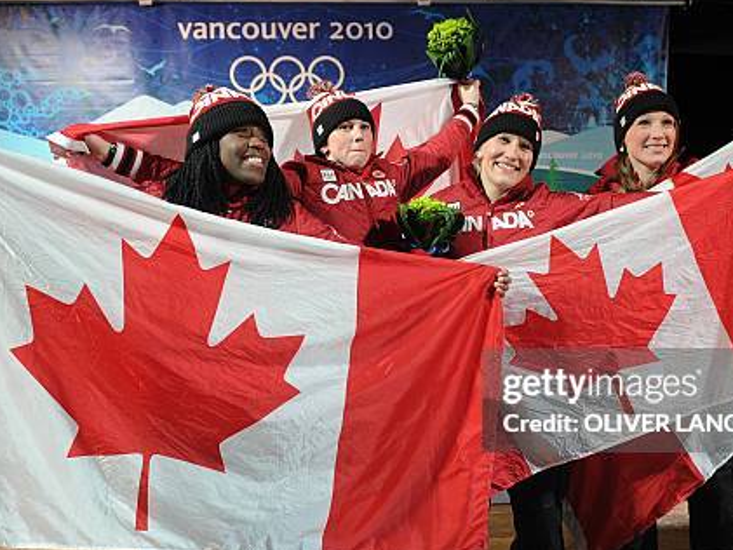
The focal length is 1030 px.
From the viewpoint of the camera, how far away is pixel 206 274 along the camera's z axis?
220 centimetres

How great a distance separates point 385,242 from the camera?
2.78 meters

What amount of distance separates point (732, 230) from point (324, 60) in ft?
7.69

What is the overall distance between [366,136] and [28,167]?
0.97 meters

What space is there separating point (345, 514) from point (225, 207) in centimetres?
73

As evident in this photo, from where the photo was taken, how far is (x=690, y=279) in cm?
250

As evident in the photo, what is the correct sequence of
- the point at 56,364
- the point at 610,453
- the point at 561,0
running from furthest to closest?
the point at 561,0, the point at 610,453, the point at 56,364

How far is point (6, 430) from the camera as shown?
2.12 meters

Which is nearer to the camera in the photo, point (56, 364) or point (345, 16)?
point (56, 364)

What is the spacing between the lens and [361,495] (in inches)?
85.6

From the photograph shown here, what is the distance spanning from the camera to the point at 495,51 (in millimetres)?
4434

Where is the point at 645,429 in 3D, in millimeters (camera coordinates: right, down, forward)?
(674, 373, 2472)

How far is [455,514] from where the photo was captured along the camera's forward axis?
2165 mm

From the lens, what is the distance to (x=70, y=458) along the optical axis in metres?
2.13

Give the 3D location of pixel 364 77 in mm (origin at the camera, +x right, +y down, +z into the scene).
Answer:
(-7, -845, 4409)

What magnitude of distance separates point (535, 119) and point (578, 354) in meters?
0.65

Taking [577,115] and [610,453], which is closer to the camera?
[610,453]

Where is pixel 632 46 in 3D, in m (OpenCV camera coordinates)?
(1.14, -0.98, 4.40)

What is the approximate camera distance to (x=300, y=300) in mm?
2229

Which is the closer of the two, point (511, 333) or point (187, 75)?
point (511, 333)

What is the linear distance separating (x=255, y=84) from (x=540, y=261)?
2.26 meters

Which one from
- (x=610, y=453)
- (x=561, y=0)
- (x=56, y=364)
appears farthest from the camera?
(x=561, y=0)

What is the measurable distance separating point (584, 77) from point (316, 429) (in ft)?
8.94
